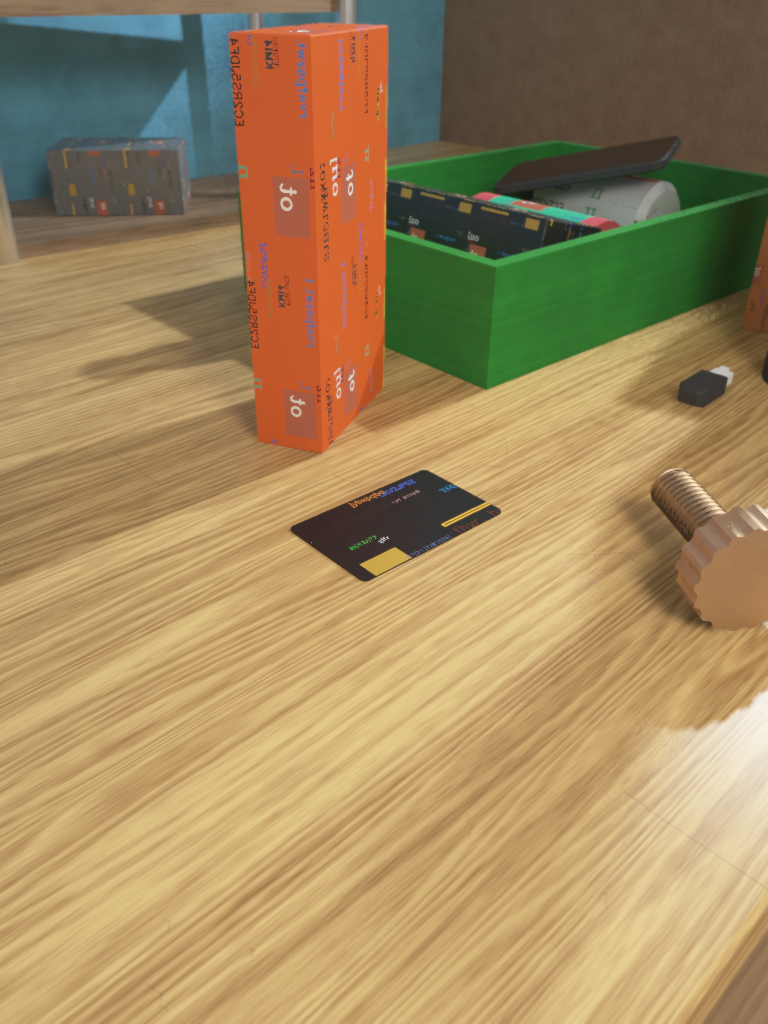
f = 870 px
[request] Let me know the depth of the bolt at (x=717, y=552). Measure in mm. Use a full sentence.
[reply] The camera sees the bolt at (x=717, y=552) at a depth of 314 mm.
[request] What depth does the camera see the box at (x=119, y=176) at, in mm? Use a full sentence.
[reply] The box at (x=119, y=176) has a depth from the camera of 830 mm.
[request] Give me the range from the camera to the card at (x=394, y=524). Measure in mm. Use a full sentence.
[reply] The card at (x=394, y=524) appears at a camera distance of 398 mm.
[request] Please report the distance between the lens and the spot at (x=187, y=258). Measure in mm. Use a full sentence.
[reply] From the look of it, the spot at (x=187, y=258) is 764 mm from the camera.
[request] Please determine how far apart the bolt at (x=717, y=552) and the plug at (x=704, y=386) are. Measure in mm. Use a full sentence.
[reply] Going straight from the bolt at (x=717, y=552) to the plug at (x=704, y=386) covers 223 mm.
